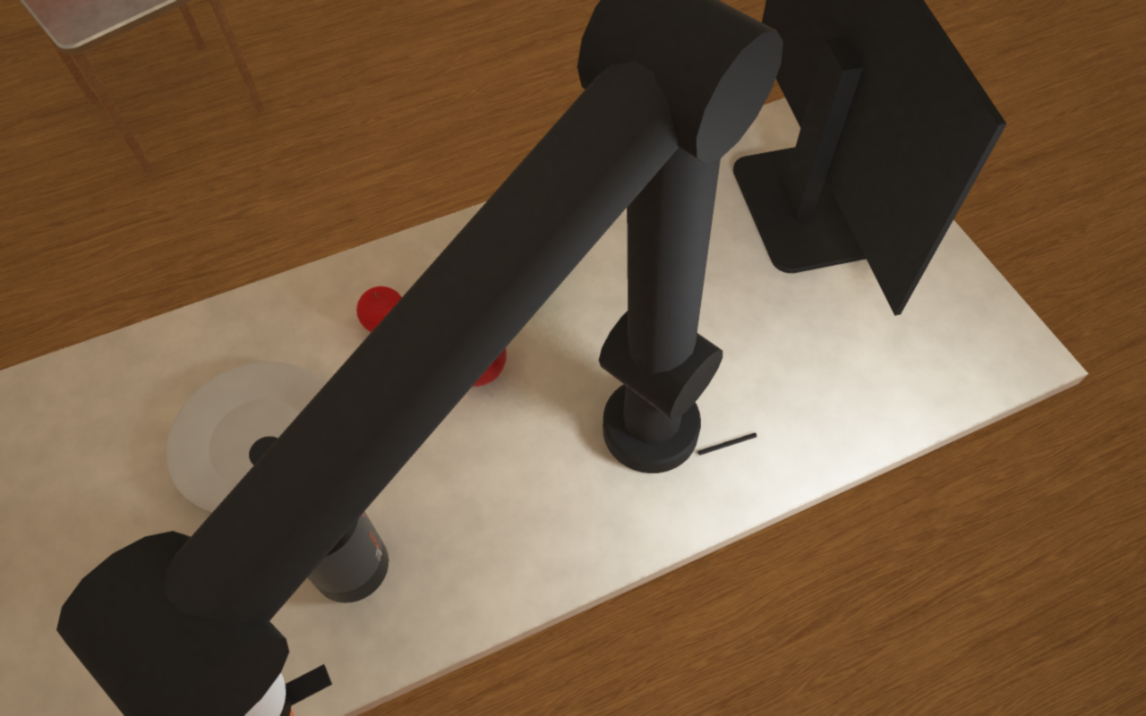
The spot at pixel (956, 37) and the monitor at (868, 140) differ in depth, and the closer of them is the monitor at (868, 140).
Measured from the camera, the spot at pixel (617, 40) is 55 centimetres away.
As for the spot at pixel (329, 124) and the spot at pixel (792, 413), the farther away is the spot at pixel (329, 124).
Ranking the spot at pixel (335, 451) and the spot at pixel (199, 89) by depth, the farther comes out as the spot at pixel (199, 89).
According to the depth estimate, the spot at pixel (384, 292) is 114 centimetres from the camera.
